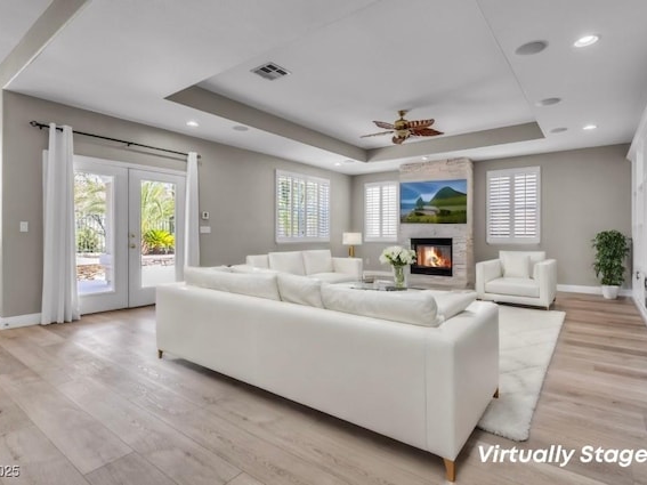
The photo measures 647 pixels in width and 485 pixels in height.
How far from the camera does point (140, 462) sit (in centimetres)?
184

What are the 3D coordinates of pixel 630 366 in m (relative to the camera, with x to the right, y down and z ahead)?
(2.55, 1.03, 3.18)

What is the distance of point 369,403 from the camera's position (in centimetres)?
198

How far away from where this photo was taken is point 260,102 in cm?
540

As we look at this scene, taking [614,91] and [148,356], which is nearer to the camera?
[148,356]

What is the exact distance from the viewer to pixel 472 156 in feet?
25.1

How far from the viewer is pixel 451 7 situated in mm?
3121

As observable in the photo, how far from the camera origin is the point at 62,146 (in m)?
4.63

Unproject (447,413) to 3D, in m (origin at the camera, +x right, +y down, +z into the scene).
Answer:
(0.57, 0.78, 1.73)

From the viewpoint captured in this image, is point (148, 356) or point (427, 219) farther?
point (427, 219)

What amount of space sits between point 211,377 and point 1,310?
3167mm

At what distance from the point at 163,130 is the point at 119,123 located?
2.16 feet

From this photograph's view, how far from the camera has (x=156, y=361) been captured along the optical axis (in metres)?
3.26

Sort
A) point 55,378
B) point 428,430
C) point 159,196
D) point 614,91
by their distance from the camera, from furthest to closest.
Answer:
point 159,196, point 614,91, point 55,378, point 428,430

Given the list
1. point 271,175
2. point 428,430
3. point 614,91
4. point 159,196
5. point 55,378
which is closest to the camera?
point 428,430

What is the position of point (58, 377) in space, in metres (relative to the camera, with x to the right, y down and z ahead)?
(-2.04, 1.04, 2.91)

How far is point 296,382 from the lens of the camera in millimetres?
2300

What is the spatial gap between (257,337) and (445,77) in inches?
149

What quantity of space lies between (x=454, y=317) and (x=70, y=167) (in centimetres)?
485

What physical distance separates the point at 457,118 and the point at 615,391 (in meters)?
4.58

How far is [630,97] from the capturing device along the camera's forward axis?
14.3ft

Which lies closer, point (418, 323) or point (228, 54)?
point (418, 323)

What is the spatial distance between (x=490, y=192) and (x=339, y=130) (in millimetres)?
3523
